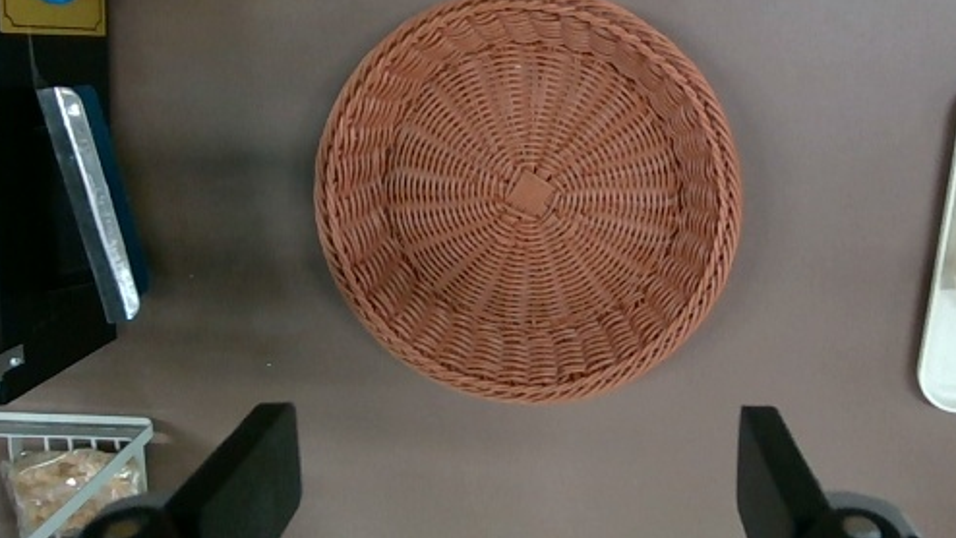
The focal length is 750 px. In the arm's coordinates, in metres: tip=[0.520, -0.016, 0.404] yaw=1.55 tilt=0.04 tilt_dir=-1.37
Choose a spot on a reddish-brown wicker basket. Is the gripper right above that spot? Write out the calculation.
Reddish-brown wicker basket: at (529, 190)
Spot straight below the gripper: (579, 155)
Offset right in the image ≈ -0.037 m
Offset up in the image ≈ -0.026 m
Image right, in the arm's axes = (cos(yaw), sin(yaw)) = (cos(1.55), sin(1.55)) = (0.021, 1.000)
Image up, in the arm's axes = (-sin(yaw), cos(yaw)) = (-1.000, 0.021)
Move = offset right * image right + offset up * image up = -0.037 * (0.021, 1.000) + (-0.026) * (-1.000, 0.021) = (0.025, -0.038) m
Goal = tip + move = (0.520, -0.016) + (0.025, -0.038) = (0.545, -0.054) m
Length of the move = sqrt(0.025^2 + (-0.038)^2) = 0.045 m
Lined up (within 0.02 m)? 0.045 >= 0.02, so no
